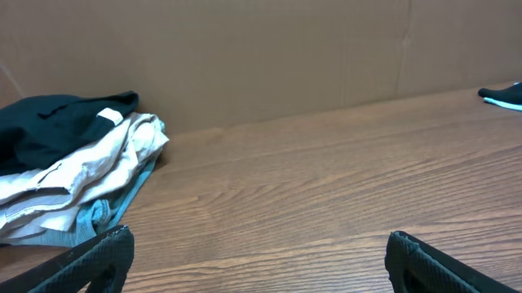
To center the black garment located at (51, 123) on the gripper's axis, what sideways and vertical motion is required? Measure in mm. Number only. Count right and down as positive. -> [-281, 53]
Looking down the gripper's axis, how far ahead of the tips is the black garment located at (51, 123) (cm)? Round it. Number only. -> 26
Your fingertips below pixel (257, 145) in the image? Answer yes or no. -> yes
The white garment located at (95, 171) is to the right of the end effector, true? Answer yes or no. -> no
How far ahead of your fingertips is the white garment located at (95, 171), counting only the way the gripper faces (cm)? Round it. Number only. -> 23
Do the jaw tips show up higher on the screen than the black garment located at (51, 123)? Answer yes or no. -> no
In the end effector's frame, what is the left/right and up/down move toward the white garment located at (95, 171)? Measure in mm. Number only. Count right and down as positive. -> [-223, 112]
